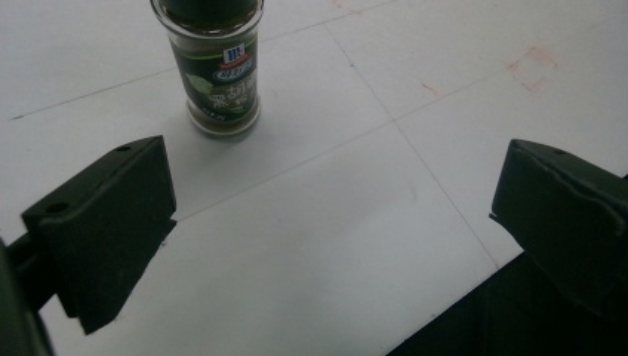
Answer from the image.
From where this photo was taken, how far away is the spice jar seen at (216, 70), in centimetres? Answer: It's 13.5cm away.
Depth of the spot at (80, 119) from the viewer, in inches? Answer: I'd estimate 6.9in.
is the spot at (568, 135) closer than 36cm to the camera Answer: Yes
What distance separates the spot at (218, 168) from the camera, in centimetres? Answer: 17.6cm, roughly.
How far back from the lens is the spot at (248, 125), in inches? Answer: About 7.2in.
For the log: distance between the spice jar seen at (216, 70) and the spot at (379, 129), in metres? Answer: That's roughly 0.107m.
